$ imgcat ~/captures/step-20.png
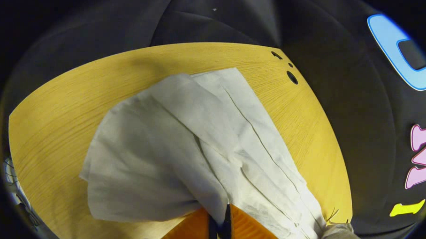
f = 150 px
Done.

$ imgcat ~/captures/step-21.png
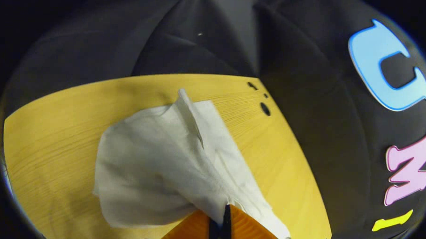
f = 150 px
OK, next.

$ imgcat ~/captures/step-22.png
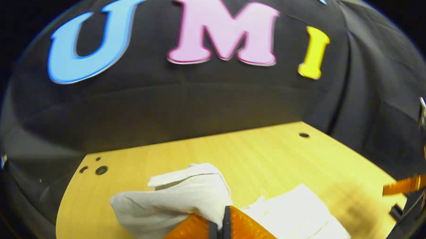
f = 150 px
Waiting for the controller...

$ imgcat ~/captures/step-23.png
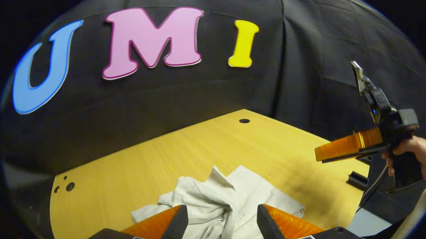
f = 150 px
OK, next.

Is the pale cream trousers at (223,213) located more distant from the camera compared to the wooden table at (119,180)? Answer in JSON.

{"estimate": false}

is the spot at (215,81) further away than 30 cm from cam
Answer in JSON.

{"estimate": true}

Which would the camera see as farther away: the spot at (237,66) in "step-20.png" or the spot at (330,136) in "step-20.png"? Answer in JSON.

{"estimate": "spot at (330,136) in \"step-20.png\""}

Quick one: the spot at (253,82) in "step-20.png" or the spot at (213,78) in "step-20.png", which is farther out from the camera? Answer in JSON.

{"estimate": "spot at (253,82) in \"step-20.png\""}

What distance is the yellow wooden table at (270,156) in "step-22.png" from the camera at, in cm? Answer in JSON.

{"estimate_cm": 46.1}

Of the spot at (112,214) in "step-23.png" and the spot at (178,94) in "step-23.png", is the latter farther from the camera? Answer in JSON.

{"estimate": true}

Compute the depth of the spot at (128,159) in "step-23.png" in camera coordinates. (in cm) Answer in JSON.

{"estimate_cm": 48.5}

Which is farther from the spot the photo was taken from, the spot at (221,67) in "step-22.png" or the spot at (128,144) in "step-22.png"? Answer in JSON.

{"estimate": "spot at (128,144) in \"step-22.png\""}

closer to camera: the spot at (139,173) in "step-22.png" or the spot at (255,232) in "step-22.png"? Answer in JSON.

{"estimate": "spot at (255,232) in \"step-22.png\""}

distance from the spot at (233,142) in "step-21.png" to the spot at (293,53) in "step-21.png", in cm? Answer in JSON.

{"estimate_cm": 42.0}

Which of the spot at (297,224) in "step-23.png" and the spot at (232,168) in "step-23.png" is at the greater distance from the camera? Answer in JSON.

{"estimate": "spot at (232,168) in \"step-23.png\""}

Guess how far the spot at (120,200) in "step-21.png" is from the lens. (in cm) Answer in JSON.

{"estimate_cm": 11.3}

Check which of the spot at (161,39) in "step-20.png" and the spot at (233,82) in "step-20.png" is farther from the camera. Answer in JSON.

{"estimate": "spot at (161,39) in \"step-20.png\""}

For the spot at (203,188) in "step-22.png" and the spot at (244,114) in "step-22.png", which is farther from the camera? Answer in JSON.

{"estimate": "spot at (244,114) in \"step-22.png\""}

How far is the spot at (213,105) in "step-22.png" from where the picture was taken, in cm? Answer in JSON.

{"estimate_cm": 51.6}

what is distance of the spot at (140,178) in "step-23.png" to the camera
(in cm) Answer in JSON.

{"estimate_cm": 38.7}

